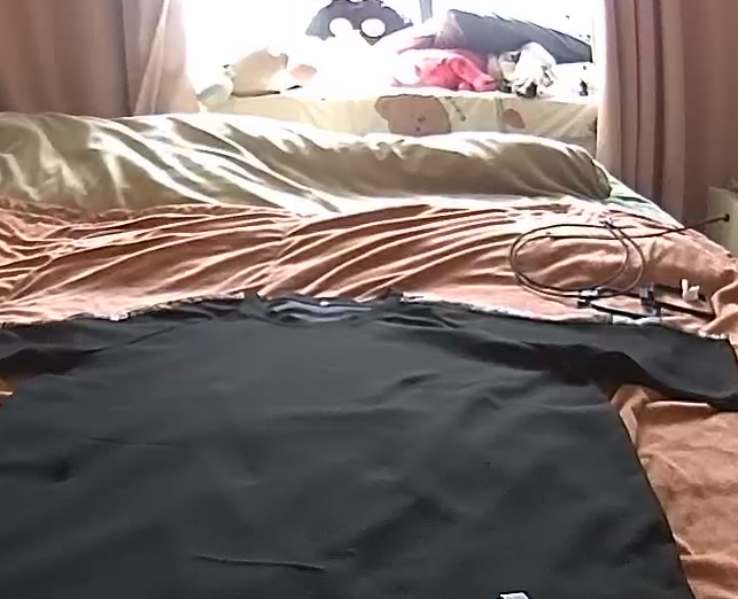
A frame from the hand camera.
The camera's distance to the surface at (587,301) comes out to 947 mm.
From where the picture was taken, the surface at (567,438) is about 572 mm away.
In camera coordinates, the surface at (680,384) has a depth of 691 mm.
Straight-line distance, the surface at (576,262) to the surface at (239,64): 1278 mm.
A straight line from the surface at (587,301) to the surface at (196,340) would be 521 mm long.
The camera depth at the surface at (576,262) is 1020 mm.
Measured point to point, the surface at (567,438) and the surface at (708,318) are 458 mm apart.
